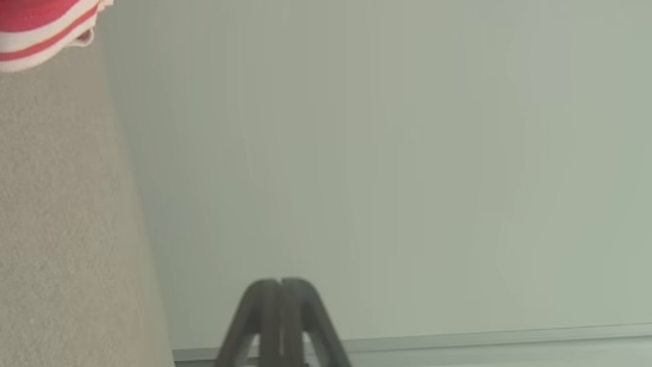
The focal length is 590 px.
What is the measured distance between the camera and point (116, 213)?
39.5cm

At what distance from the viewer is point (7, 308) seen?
23.9 cm

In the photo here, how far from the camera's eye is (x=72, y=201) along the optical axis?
0.314 metres

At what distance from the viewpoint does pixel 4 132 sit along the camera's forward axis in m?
0.243

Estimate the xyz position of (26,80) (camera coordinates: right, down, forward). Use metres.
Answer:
(-0.139, -0.048, 0.267)

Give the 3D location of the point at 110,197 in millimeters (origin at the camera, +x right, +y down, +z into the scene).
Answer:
(-145, 9, 386)

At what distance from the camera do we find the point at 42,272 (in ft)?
0.901

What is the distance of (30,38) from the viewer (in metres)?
0.197

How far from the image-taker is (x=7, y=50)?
19.7cm

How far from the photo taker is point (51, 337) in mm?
278

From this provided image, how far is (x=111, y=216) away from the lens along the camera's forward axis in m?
0.384
